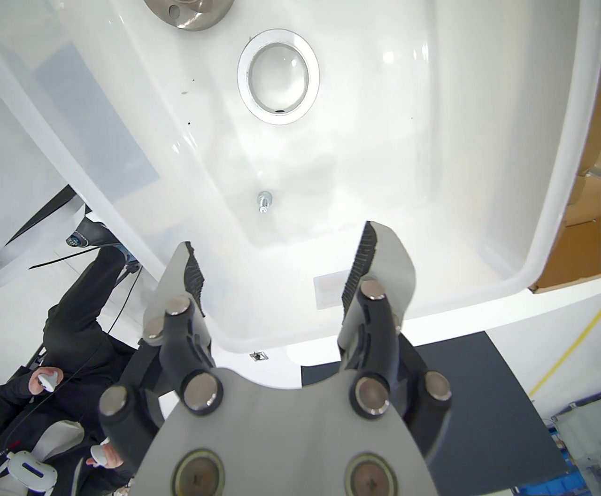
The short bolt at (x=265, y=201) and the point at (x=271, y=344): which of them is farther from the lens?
The short bolt at (x=265, y=201)

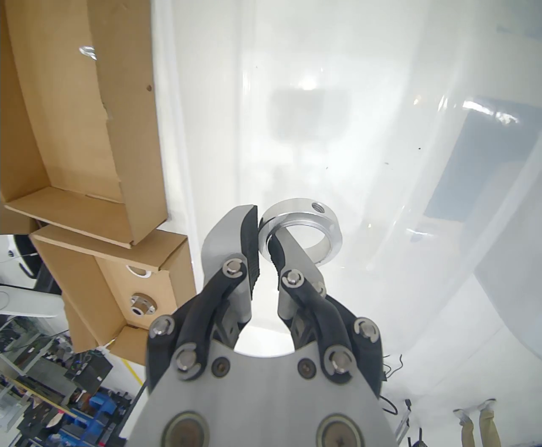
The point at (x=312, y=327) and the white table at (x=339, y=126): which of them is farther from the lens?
The white table at (x=339, y=126)

